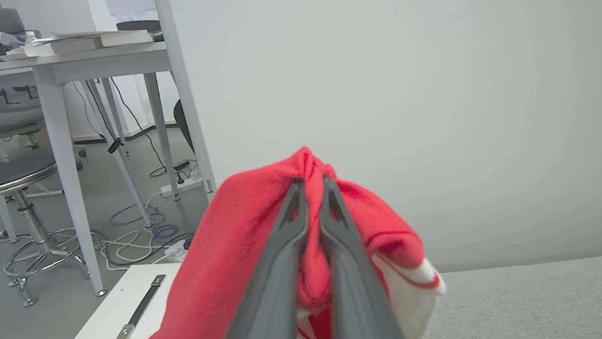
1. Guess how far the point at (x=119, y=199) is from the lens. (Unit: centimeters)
About 159.8 centimeters from the camera.
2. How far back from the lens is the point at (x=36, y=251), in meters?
1.032 meters.
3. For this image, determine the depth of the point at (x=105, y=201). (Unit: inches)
It's about 62.7 inches away.
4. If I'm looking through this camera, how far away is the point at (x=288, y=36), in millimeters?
The depth is 477 millimeters.
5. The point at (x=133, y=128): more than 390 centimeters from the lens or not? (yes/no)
No.
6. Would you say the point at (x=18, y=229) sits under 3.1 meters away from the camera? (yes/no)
Yes.
